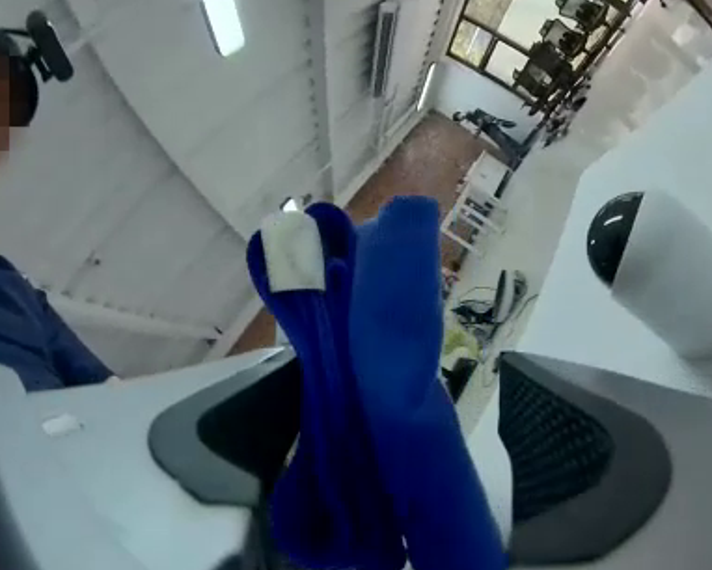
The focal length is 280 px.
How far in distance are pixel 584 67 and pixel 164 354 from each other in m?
7.226

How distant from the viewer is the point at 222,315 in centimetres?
460.8

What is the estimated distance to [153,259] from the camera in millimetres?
2540

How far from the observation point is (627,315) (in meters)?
0.190

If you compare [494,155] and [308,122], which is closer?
[308,122]

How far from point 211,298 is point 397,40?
14.172ft

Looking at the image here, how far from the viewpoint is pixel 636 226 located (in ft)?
0.320

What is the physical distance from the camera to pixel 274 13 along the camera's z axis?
1.611 metres

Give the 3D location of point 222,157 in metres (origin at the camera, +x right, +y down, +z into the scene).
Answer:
(-1.305, -1.144, 2.431)

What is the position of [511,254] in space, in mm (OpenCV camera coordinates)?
(1666, -280, 2750)

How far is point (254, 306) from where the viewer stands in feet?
15.843

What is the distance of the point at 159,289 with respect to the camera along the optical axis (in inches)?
113.17

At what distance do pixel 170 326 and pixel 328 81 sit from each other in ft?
11.081

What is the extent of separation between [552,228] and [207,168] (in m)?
3.199

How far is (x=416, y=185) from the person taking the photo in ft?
15.566

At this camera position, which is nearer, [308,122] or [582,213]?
[582,213]

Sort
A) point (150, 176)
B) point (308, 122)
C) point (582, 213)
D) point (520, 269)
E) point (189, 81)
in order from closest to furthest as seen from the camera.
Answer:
point (582, 213) < point (189, 81) < point (150, 176) < point (520, 269) < point (308, 122)
